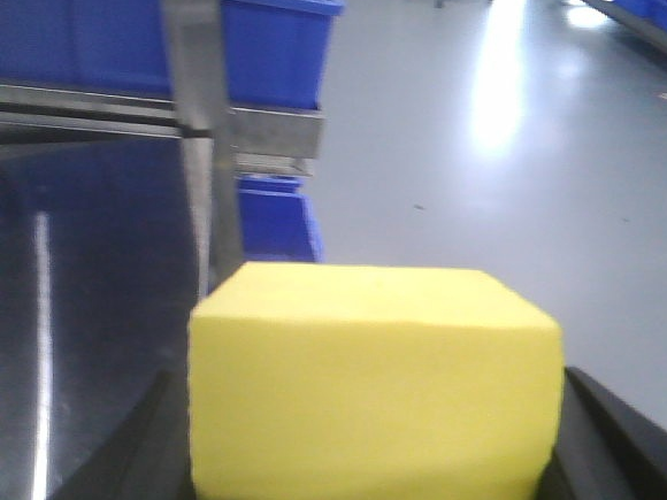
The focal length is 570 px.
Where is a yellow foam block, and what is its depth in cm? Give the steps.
Position in the image: (376, 405)
Opposite edges: (191, 405), (559, 405)
Span in the image = 559 − 191 = 368 px
Actual span ≈ 5.3 cm
Distance from the camera = focal length × actual span ÷ span in the image = 570 × 5.3 ÷ 368 = 8.2 cm
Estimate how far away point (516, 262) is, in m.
1.746
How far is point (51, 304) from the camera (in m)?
0.420
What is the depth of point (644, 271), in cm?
173.0
